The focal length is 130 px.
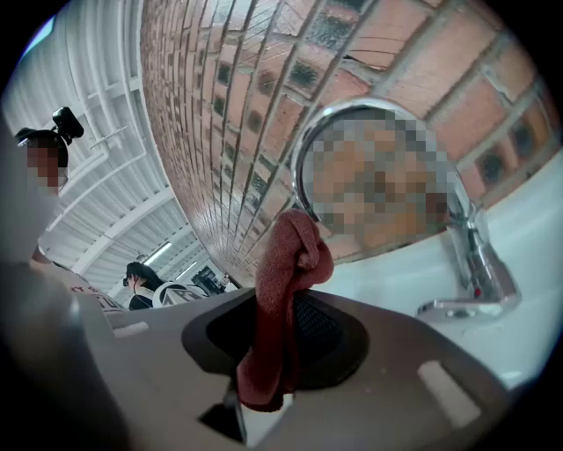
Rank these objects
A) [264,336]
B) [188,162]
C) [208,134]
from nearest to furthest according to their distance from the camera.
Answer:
[264,336]
[208,134]
[188,162]

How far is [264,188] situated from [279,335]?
29.8cm

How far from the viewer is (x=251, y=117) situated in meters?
0.214

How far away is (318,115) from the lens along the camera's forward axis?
9.0cm

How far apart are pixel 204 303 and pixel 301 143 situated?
14.2cm

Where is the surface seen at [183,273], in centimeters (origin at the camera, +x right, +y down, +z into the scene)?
(-292.4, 149.0, 329.2)

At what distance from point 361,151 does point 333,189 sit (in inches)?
2.96

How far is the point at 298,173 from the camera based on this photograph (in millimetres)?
128

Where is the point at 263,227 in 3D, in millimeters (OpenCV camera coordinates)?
(-63, 15, 452)

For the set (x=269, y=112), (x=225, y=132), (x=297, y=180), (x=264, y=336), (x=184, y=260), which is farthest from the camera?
(x=184, y=260)

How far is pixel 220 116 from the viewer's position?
0.255m

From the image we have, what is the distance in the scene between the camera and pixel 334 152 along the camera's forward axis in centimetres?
17.3

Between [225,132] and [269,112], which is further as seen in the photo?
[225,132]

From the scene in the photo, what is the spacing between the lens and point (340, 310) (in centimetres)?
6.6

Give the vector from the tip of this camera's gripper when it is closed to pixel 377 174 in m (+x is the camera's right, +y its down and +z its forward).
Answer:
(0.138, -0.119, 0.047)

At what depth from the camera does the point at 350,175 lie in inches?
7.04

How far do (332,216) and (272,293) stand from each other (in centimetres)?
19.9

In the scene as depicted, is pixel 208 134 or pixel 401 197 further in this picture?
pixel 208 134

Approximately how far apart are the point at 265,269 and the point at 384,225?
0.206 meters

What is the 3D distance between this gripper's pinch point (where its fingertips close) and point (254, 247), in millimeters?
548

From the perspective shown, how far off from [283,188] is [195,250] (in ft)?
13.458

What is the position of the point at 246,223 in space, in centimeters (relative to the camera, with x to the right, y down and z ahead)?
(-14.0, 0.0, 52.0)

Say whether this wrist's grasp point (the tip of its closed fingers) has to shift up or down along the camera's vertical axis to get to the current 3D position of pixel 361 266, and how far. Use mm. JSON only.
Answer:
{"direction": "down", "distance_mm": 40}

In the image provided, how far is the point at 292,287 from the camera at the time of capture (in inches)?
3.80

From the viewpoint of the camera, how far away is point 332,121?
0.085m

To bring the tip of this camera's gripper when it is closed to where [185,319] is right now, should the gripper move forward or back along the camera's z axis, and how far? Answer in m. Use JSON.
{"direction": "back", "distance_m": 0.056}

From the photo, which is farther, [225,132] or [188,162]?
[188,162]
